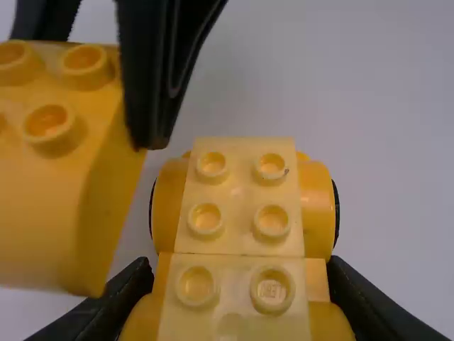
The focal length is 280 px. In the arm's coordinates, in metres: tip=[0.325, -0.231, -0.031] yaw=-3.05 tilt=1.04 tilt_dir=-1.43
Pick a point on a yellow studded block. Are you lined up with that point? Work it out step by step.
Yellow studded block: at (242, 207)
Spot straight below the gripper: (234, 273)
Error right in the picture ≈ 0.006 m
Error up in the picture ≈ 0.008 m
Picture right, in the arm's axes = (cos(yaw), sin(yaw)) = (cos(-3.05), sin(-3.05)) = (-0.996, -0.091)
Picture up, in the arm's axes = (-sin(yaw), cos(yaw)) = (0.091, -0.996)
Move = error right × picture right + error up × picture up = 0.006 × (-0.996, -0.091) + 0.008 × (0.091, -0.996) = (-0.005, -0.009) m
Target = tip + move = (0.325, -0.231) + (-0.005, -0.009) = (0.320, -0.240) m
Distance to move = √((-0.005)² + (-0.009)²) = 0.010 m
Lined up (within 0.02 m)? 0.010 < 0.02, so yes
